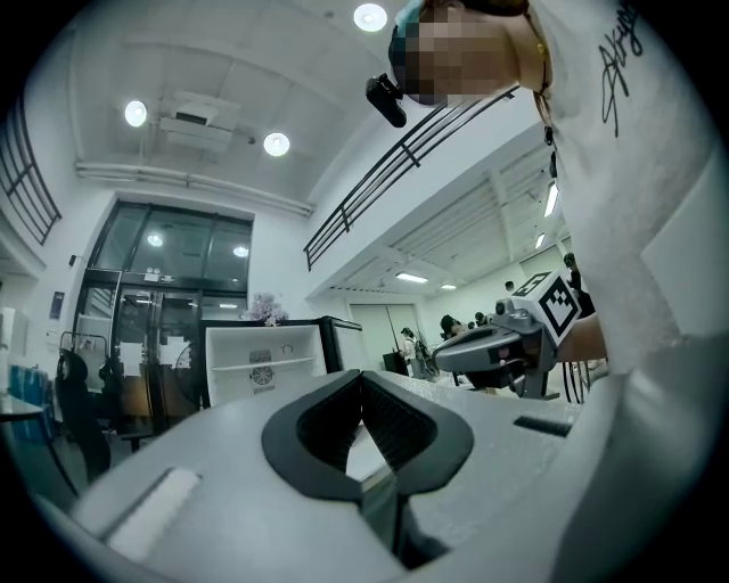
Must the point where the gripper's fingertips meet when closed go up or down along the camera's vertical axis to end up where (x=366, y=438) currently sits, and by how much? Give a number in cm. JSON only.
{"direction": "down", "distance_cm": 47.6}

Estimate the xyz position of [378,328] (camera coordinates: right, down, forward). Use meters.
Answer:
(0.452, 1.212, 5.109)

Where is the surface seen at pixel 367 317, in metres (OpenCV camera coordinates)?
(0.105, 0.843, 5.005)

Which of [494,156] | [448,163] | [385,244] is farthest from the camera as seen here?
[385,244]

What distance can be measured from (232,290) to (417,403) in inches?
158.23

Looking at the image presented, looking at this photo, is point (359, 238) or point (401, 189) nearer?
point (401, 189)

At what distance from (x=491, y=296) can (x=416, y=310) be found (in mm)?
2702

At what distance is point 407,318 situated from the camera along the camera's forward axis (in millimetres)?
6016

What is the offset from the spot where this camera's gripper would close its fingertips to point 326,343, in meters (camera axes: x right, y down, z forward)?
(-0.145, 0.148, 0.499)

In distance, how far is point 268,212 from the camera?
12.688ft

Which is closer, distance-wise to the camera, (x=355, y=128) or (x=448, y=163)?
(x=448, y=163)

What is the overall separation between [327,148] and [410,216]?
290.2 cm

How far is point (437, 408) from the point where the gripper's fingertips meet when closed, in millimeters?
59

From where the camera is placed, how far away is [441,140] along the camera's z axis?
5.504 feet

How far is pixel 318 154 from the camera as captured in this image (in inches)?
130.26

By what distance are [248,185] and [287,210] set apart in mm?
1194

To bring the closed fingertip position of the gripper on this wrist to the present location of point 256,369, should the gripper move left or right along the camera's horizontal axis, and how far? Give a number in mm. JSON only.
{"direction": "left", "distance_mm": 440}

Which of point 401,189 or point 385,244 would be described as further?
point 385,244

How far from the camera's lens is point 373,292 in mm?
5007

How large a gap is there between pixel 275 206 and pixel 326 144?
2034 mm

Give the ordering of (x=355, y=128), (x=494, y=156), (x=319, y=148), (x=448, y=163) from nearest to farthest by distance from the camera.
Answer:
(x=494, y=156) → (x=448, y=163) → (x=355, y=128) → (x=319, y=148)

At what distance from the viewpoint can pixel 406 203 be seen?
6.624ft

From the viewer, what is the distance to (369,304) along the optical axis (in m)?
5.216

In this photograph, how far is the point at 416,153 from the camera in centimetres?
199.3

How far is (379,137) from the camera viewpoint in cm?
265.0

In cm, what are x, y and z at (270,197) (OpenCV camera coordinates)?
(-231.9, -227.0, 370.1)

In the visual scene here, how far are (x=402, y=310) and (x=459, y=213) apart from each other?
4158 mm
